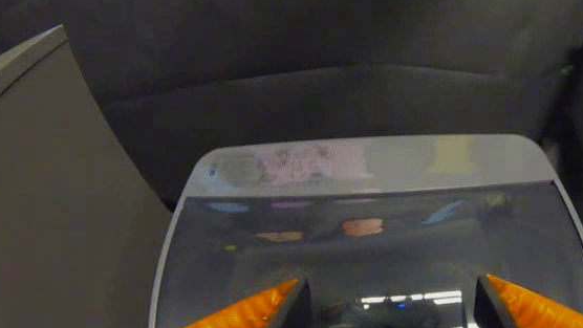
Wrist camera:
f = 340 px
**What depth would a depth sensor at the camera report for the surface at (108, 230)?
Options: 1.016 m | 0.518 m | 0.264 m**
0.264 m

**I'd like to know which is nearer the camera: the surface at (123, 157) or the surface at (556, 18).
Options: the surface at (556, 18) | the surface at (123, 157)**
the surface at (123, 157)

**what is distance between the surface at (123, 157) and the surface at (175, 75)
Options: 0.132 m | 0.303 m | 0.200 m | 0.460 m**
0.460 m

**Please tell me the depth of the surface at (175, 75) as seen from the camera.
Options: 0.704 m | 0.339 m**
0.704 m

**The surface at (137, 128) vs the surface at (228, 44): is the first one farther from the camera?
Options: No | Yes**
Yes

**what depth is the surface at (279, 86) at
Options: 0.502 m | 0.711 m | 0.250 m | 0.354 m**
0.711 m

